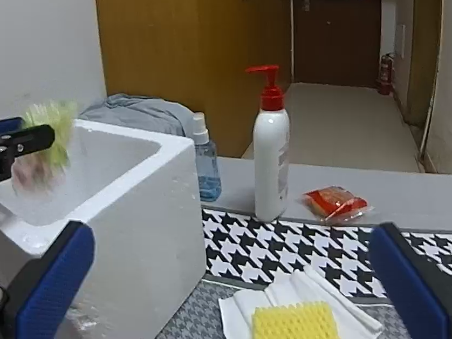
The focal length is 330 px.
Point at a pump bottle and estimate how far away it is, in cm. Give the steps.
Location: (271, 161)
Edge pixels: (252, 143), (289, 141)
Size in the image = sqrt((289 - 252)^2 + (143 - 141)^2) = 37 px
Actual size ≈ 4.6 cm
Depth = focal length * actual size / size in the image = 330 * 4.6 / 37 = 41.0 cm
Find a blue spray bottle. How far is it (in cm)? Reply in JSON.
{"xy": [206, 161], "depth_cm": 46.9}
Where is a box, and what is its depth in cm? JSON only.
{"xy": [144, 248], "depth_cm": 23.7}
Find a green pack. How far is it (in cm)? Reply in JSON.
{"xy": [60, 152], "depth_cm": 23.2}
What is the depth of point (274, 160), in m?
0.395
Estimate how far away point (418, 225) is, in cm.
38.2
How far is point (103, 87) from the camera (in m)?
1.723
